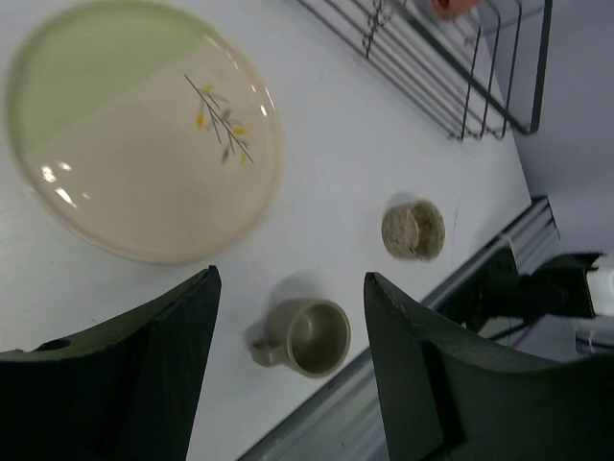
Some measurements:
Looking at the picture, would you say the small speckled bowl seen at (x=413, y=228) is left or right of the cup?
right
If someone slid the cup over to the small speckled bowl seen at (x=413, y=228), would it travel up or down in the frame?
up
